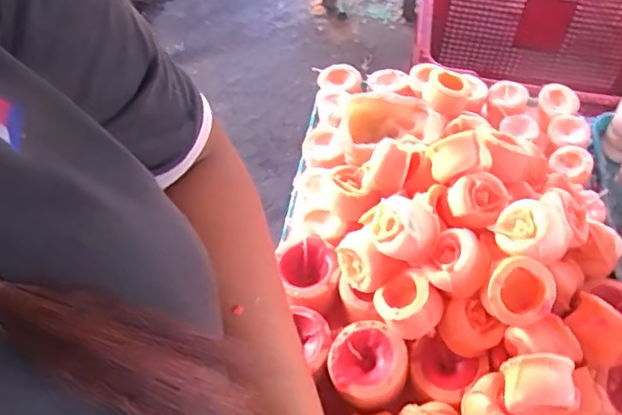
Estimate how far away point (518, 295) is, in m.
0.481
